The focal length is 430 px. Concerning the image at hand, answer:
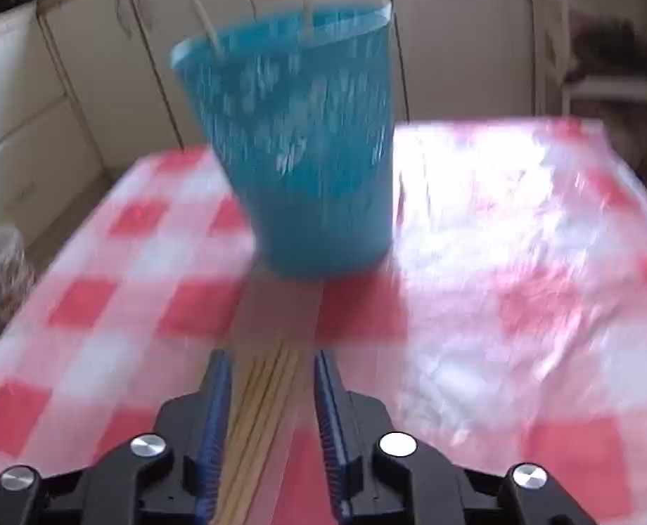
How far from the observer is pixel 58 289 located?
1.054ft

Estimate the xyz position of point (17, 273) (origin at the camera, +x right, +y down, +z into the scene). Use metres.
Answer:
(-0.681, 0.026, 0.796)

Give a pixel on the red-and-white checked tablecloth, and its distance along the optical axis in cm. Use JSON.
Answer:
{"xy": [520, 315], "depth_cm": 23.6}

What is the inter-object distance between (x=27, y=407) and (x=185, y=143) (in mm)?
1252

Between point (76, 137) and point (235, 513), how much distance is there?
151.5 centimetres

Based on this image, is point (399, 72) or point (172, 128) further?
point (172, 128)

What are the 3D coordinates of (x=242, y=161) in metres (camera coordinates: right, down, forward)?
(-0.044, -0.056, 0.233)

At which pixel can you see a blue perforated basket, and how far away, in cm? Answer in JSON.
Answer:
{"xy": [309, 154], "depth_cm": 22.3}

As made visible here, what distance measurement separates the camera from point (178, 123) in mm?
1299

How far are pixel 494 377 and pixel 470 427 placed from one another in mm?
32

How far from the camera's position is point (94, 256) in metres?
0.35

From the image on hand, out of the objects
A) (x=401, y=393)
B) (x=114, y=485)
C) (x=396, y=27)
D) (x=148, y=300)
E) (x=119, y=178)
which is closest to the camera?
(x=114, y=485)

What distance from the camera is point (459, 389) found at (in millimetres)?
209

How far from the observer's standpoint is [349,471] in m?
0.08

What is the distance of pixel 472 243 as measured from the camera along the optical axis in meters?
0.29

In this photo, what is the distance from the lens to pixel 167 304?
0.29 meters

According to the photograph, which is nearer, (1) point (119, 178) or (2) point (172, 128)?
(2) point (172, 128)

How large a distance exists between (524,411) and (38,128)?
1480mm

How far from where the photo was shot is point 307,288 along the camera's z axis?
28.7 cm
